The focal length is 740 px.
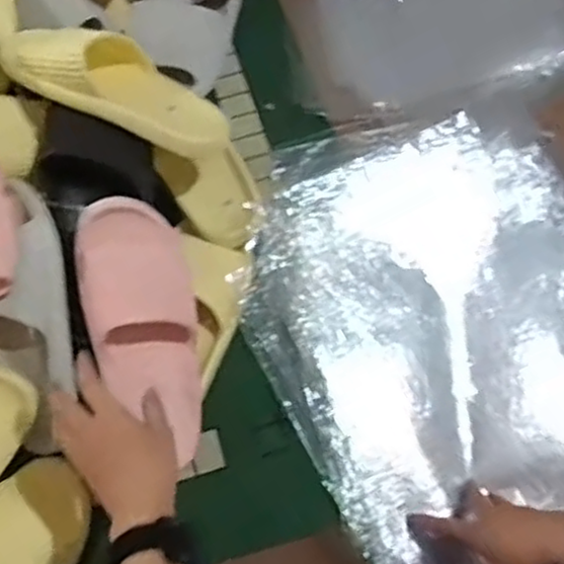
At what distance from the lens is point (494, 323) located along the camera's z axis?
0.76 m

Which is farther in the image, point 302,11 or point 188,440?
point 302,11

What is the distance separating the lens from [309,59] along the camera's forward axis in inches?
35.32

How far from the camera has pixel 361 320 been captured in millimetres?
739

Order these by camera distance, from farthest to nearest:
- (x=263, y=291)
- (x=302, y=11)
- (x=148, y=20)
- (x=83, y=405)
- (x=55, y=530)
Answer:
(x=302, y=11)
(x=148, y=20)
(x=263, y=291)
(x=55, y=530)
(x=83, y=405)

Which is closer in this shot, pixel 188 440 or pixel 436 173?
pixel 188 440

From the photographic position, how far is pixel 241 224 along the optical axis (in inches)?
30.36

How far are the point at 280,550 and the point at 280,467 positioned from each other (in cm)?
7.6

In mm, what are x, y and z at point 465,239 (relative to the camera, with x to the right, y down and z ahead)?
(193, -45, 784)

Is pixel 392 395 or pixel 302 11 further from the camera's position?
pixel 302 11

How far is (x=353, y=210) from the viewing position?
774mm

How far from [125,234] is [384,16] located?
449 millimetres

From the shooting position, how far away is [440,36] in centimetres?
90.1

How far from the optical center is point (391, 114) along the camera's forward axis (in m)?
0.85

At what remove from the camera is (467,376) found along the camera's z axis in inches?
29.46

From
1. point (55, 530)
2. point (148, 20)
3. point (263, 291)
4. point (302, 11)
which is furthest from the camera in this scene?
point (302, 11)

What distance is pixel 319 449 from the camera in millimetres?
712

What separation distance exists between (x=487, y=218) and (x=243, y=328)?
0.29m

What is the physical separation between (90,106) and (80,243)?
0.14 meters

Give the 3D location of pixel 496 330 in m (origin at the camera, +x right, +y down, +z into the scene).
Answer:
(0.218, 0.050, 0.757)

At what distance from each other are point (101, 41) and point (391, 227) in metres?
0.35

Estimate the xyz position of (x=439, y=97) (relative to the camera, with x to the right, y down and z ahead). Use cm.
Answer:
(19.6, -23.0, 92.3)

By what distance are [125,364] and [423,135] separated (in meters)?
0.41
